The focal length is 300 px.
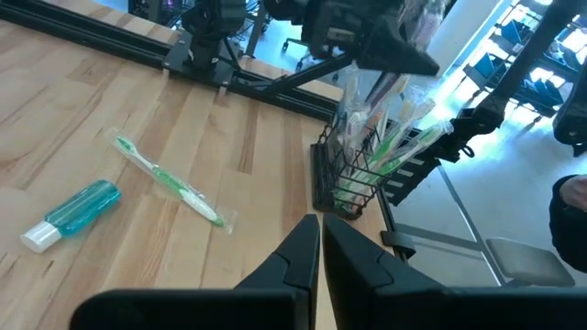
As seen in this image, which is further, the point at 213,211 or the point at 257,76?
the point at 257,76

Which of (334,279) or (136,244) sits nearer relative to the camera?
(334,279)

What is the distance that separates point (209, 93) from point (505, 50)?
4.267 m

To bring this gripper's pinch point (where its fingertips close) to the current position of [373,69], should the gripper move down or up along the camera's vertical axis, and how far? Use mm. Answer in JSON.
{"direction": "up", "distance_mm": 132}

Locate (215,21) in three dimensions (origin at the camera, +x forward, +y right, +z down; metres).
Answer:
(0.485, -0.130, -0.240)

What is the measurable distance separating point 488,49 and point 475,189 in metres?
2.290

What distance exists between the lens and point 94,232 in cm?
31.0

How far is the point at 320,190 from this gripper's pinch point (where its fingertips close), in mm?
355

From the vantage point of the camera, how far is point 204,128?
48.9 cm

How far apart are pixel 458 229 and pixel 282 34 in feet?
8.656

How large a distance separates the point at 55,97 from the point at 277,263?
501 millimetres

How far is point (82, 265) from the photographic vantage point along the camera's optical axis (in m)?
0.285

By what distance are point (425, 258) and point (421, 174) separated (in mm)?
1128

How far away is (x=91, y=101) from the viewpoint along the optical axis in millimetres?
439

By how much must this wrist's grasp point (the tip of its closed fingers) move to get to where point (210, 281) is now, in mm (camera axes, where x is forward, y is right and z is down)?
(210, -102, 104)

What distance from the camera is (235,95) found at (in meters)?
0.592

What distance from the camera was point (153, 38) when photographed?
588 mm

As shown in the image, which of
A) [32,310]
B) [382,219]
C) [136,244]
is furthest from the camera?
[382,219]

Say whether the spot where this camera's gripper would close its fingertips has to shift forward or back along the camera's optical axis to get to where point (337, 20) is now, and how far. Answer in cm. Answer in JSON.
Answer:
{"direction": "forward", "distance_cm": 19.4}

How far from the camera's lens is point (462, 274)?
169.6 cm

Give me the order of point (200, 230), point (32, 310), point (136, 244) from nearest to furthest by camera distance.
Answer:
point (32, 310)
point (136, 244)
point (200, 230)

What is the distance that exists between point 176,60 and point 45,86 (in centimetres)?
20.8

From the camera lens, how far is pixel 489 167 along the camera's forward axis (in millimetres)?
2900

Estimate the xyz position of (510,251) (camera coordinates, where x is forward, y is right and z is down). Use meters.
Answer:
(0.697, 0.510, 0.199)

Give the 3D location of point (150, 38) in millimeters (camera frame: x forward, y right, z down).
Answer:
(585, -287, -256)

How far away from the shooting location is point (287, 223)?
416mm

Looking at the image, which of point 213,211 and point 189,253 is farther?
point 213,211
